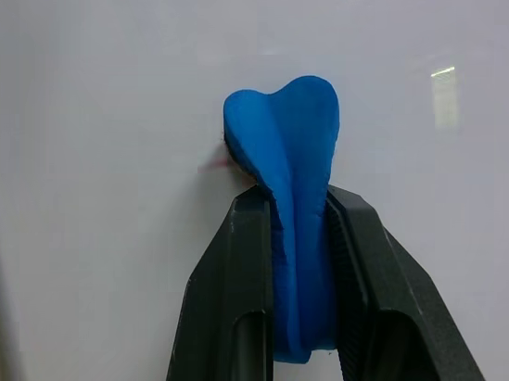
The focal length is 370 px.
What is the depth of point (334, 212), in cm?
7.7
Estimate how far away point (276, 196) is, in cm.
8.6
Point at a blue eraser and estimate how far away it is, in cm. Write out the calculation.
Position in the image: (280, 134)
Endpoints: (281, 89), (281, 360)
Size in pixels = 360 - 89 = 271 px
Actual size ≈ 6.8 cm
Depth = focal length * actual size / size in pixels = 370 * 6.8 / 271 = 9.3 cm
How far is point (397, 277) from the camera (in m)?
0.06
